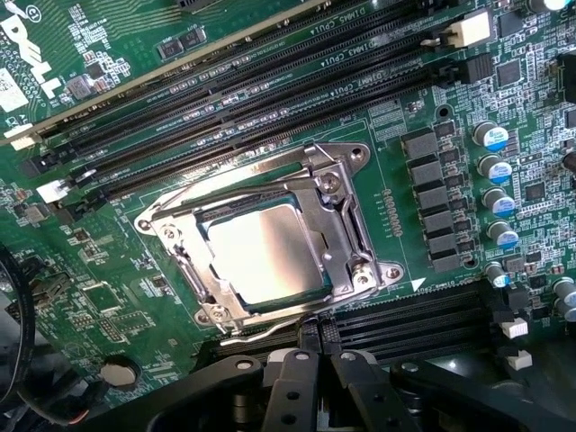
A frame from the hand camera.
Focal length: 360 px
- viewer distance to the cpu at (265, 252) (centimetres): 14.5
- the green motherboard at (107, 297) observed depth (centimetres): 17.6
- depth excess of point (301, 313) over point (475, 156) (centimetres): 3.8
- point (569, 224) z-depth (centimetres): 13.7
